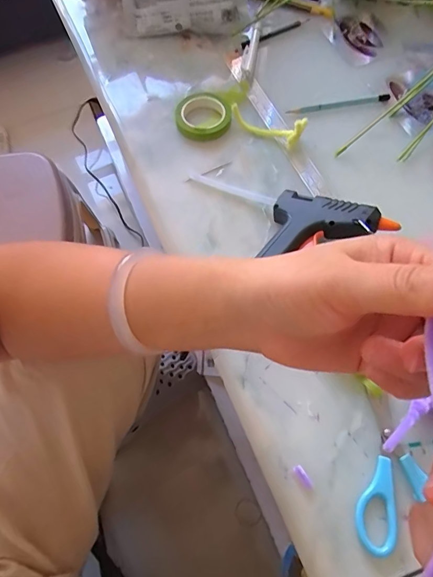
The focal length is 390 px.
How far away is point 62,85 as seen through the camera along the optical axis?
100.8 cm

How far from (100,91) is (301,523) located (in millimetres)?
502

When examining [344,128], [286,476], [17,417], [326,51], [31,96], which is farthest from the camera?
[31,96]

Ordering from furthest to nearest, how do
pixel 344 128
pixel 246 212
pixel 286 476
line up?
pixel 344 128 → pixel 246 212 → pixel 286 476

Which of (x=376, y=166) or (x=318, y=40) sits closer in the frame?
(x=376, y=166)

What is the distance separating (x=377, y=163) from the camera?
423 mm

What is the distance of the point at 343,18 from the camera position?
530mm

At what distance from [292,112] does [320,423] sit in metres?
0.350

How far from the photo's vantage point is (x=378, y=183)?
1.374 ft

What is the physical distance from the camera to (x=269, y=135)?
1.455 feet

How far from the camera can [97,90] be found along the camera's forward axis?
19.14 inches

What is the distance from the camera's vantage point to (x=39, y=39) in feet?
3.874

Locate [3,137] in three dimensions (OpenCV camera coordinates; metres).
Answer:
(-0.543, -0.385, 0.995)

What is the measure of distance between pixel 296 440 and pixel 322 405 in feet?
0.119

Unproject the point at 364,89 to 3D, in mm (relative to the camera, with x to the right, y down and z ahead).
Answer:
(181, -243, 475)

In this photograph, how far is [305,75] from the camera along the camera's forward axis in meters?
0.482

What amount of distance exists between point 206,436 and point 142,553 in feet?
1.346

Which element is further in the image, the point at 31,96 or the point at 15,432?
the point at 31,96

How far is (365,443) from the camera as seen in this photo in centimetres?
31.2

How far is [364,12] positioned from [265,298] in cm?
55.0

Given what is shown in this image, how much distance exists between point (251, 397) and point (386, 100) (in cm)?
39.1

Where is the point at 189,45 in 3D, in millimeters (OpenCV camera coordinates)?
(-35, -316, 507)

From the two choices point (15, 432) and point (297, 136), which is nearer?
point (15, 432)
